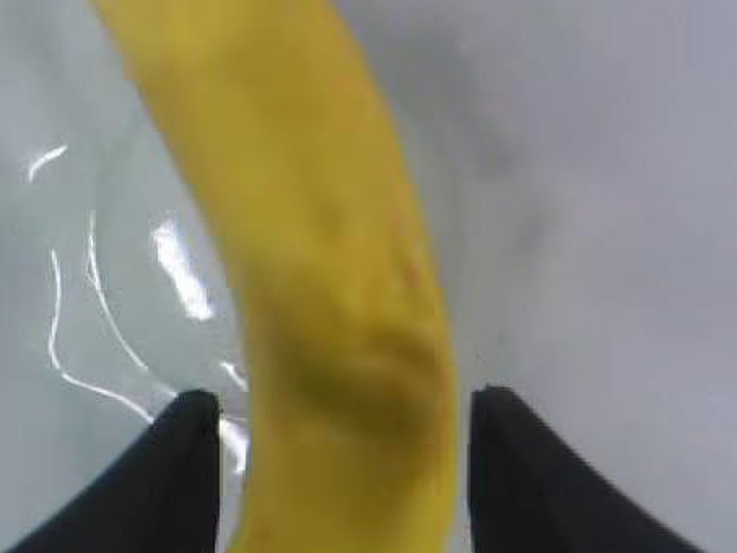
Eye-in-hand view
Q1. how far is point [114, 524] from point [347, 535] in real life
A1. around 65mm

Q2. Could you estimate how far point [702, 57] is from the camera?
A2. around 194mm

Q3. Camera distance of point [529, 49]?
A3. around 186mm

Q4. So which is further, point [719, 261] or point [347, 535]?
A4. point [719, 261]

Q5. Give me the depth of point [114, 524].
A5. around 82mm

Q6. For this image, determine the depth of point [272, 158].
A6. around 140mm

Q7. Less than 70mm from the camera: is that where point [269, 178] is? Yes or no?
A7. no

